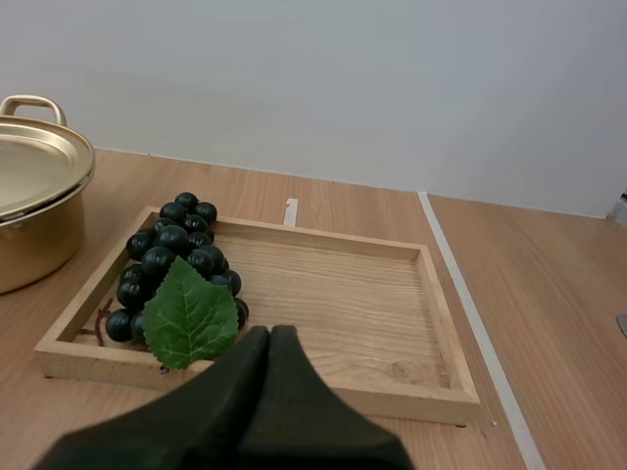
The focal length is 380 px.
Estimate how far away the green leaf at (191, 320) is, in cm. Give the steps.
Actual size ≈ 5.1 cm
Edge pixels: (162, 364), (215, 285)
Size in the image = √((215 - 162)² + (364 - 285)²) = 95 px
Distance from the camera = focal length × actual size / size in the image = 380 × 5.1 / 95 = 20.4 cm
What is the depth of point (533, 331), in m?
0.316
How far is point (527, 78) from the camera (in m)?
0.411
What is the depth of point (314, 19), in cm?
38.2
